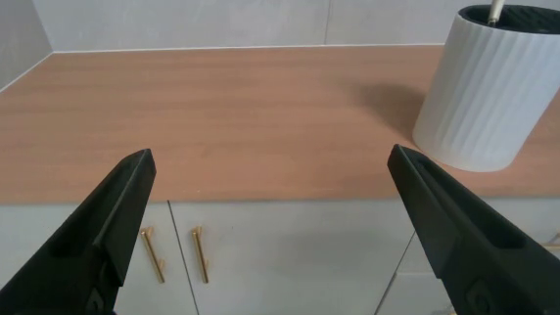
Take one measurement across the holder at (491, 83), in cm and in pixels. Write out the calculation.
Actual size ≈ 14.1 cm
Edge pixels: (438, 63), (548, 104)
Apparent size = √((548 − 438)² + (104 − 63)²) = 117 px
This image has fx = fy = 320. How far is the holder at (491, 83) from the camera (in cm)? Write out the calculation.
Distance from the camera = focal length × actual size ÷ apparent size = 320 × 14.1 ÷ 117 = 38.6 cm
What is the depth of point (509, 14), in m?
0.42
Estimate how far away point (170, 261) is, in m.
0.55
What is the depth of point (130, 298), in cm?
64.4
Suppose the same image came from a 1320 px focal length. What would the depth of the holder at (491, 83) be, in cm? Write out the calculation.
Distance from the camera = focal length × actual size ÷ apparent size = 1320 × 14.1 ÷ 117 = 159.1 cm
